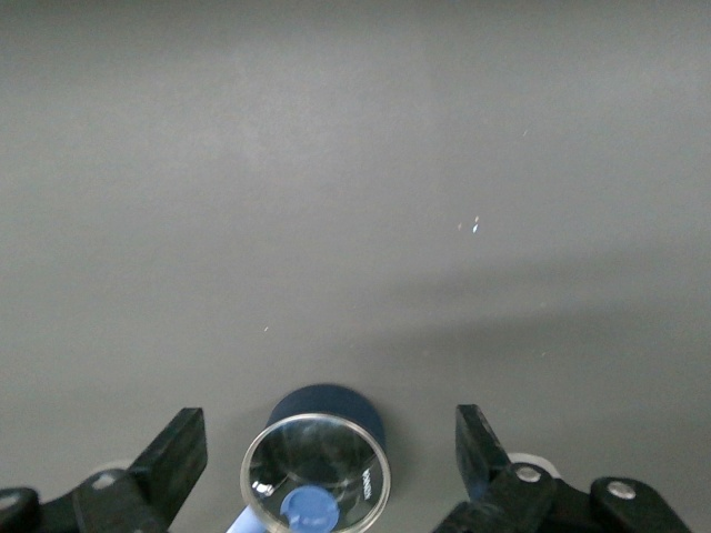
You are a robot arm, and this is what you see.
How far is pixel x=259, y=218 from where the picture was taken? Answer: 20.3 inches
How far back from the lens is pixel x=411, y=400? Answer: 22.0 inches
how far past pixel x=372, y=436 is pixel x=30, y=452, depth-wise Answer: 4.7 inches
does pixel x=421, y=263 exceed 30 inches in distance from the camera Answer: no
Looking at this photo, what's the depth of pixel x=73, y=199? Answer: 20.5 inches
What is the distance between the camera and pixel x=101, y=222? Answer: 20.7 inches
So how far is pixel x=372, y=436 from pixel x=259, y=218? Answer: 11.2 inches
